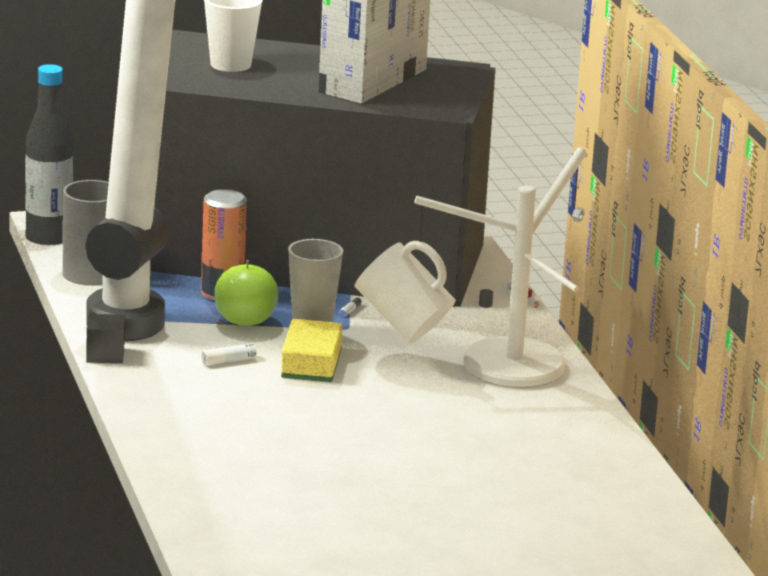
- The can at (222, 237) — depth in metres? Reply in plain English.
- In this image, the depth of the can at (222, 237) is roughly 3.97 m.
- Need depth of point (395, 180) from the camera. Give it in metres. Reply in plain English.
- Point (395, 180) appears at a camera distance of 3.98 m.
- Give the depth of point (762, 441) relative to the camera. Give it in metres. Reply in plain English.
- Along the camera's viewing axis, point (762, 441) is 3.85 m out.
